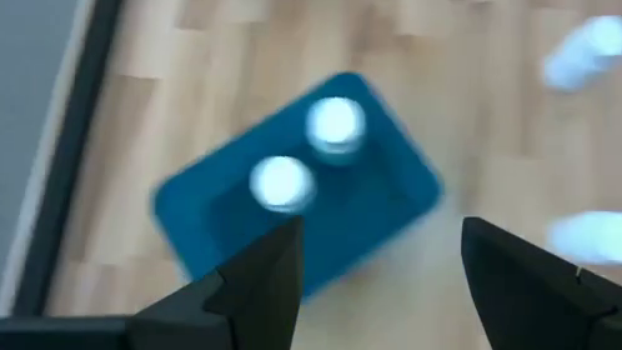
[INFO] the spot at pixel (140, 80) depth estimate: 39 cm.
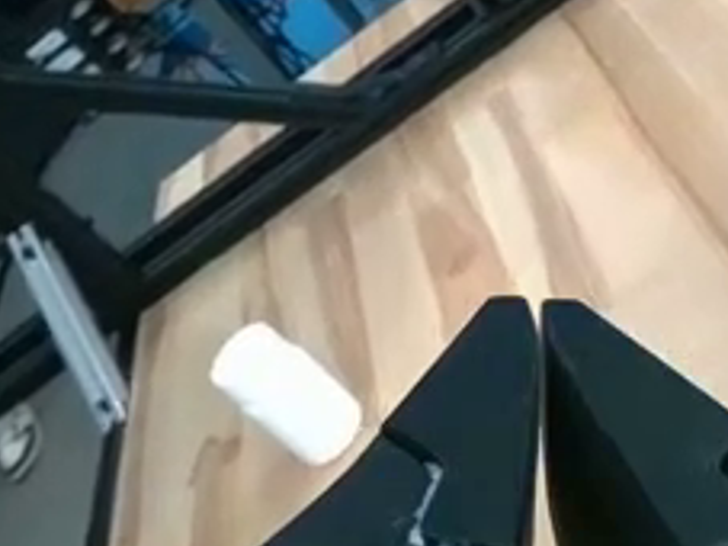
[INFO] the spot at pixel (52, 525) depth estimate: 68 cm.
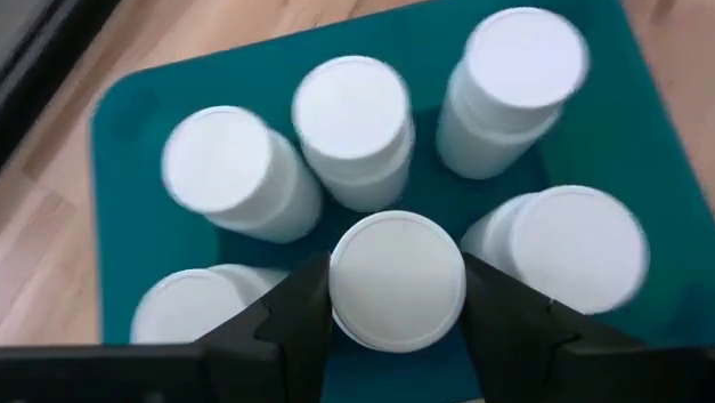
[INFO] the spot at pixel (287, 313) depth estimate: 7 cm.
